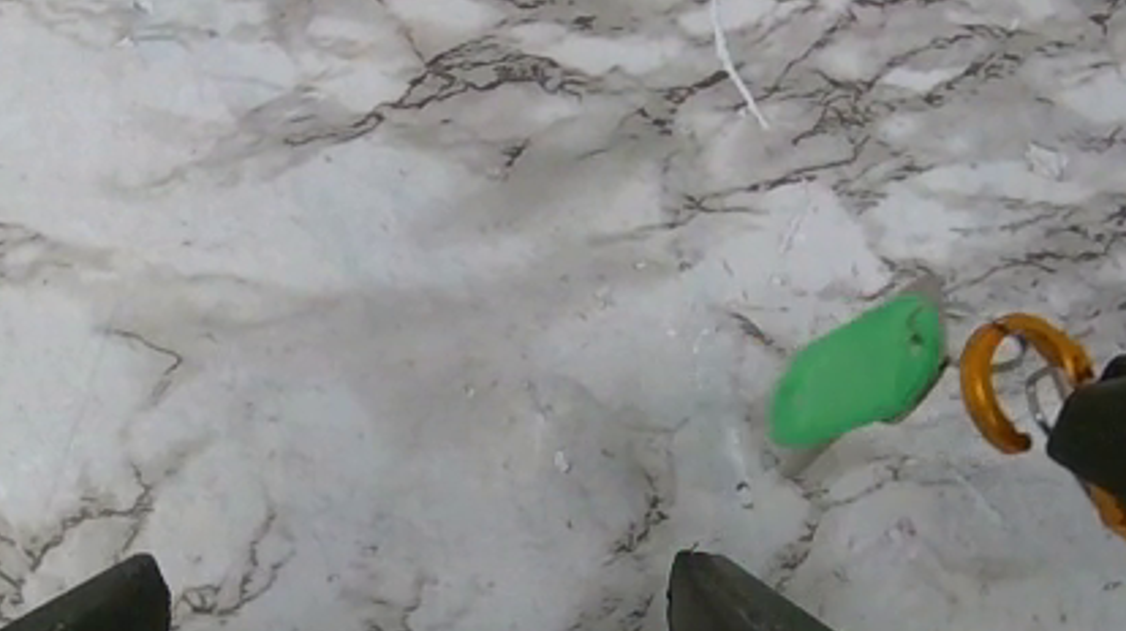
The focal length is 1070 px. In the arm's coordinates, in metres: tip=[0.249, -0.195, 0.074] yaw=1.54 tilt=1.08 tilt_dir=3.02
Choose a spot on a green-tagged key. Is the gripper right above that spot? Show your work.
Green-tagged key: pixel (868, 371)
Where the gripper would land: (376, 602)
Error right in the picture ≈ 0.077 m
Error up in the picture ≈ 0.036 m
Picture right, in the arm's axes = (cos(yaw), sin(yaw)) = (cos(1.54), sin(1.54)) = (0.031, 1.000)
Picture up, in the arm's axes = (-sin(yaw), cos(yaw)) = (-1.000, 0.031)
Move = error right × picture right + error up × picture up = 0.077 × (0.031, 1.000) + 0.036 × (-1.000, 0.031) = (-0.034, 0.078) m
New position = tip + move = (0.249, -0.195) + (-0.034, 0.078) = (0.215, -0.117) m
Distance to move = √((-0.034)² + 0.078²) = 0.085 m
Lined up (within 0.02 m)? 0.085 ≥ 0.02, so no
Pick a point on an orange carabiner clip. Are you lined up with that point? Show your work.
Orange carabiner clip: pixel (1043, 335)
Where the gripper would land: (376, 602)
Error right in the picture ≈ 0.093 m
Error up in the picture ≈ 0.037 m
Picture right, in the arm's axes = (cos(yaw), sin(yaw)) = (cos(1.54), sin(1.54)) = (0.031, 1.000)
Picture up, in the arm's axes = (-sin(yaw), cos(yaw)) = (-1.000, 0.031)
Move = error right × picture right + error up × picture up = 0.093 × (0.031, 1.000) + 0.037 × (-1.000, 0.031) = (-0.034, 0.094) m
New position = tip + move = (0.249, -0.195) + (-0.034, 0.094) = (0.215, -0.101) m
Distance to move = √((-0.034)² + 0.094²) = 0.100 m
Lined up (within 0.02 m)? 0.100 ≥ 0.02, so no
